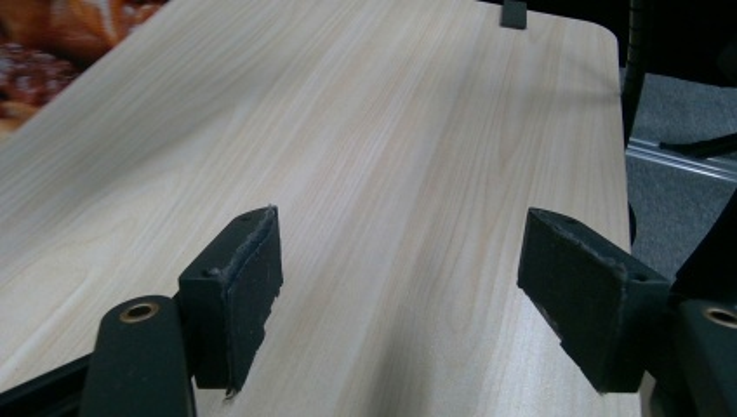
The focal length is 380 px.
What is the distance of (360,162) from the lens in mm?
211

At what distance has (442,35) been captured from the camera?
29.7 cm

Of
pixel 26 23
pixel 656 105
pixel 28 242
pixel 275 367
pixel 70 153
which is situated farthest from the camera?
pixel 656 105

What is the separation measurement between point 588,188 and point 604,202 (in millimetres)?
11

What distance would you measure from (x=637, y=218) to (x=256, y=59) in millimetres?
1097

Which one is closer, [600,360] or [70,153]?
[600,360]

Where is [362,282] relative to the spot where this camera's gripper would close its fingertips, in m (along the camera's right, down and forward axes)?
(-0.012, 0.025, 0.054)

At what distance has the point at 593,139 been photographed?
0.23 meters

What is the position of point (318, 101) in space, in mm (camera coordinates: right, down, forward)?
(-32, -69, 244)

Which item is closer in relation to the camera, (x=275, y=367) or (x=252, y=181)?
(x=275, y=367)

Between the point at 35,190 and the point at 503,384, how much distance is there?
0.798 feet

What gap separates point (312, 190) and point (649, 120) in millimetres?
1458

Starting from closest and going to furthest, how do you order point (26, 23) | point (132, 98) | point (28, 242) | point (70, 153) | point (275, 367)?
point (275, 367)
point (28, 242)
point (70, 153)
point (132, 98)
point (26, 23)

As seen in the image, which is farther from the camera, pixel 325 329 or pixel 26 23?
pixel 26 23

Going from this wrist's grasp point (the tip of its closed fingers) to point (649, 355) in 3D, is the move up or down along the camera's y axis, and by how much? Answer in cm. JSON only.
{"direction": "down", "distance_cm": 2.0}

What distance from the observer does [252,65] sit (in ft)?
0.88

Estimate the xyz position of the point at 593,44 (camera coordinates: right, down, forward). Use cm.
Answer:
(17.7, -13.0, 29.5)

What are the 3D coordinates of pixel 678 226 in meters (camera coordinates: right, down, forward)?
(0.820, 0.047, 0.990)

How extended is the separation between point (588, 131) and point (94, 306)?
0.28m

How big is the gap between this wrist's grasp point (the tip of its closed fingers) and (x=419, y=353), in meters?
0.06

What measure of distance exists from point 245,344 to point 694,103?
1741mm

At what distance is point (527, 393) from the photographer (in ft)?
0.47

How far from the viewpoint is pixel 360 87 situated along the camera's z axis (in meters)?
0.25

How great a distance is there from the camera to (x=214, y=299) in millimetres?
67

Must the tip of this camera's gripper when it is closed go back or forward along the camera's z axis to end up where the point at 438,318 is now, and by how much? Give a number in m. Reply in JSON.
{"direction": "forward", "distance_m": 0.045}

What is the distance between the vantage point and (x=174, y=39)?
0.937 ft

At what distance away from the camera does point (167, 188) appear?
0.647 feet
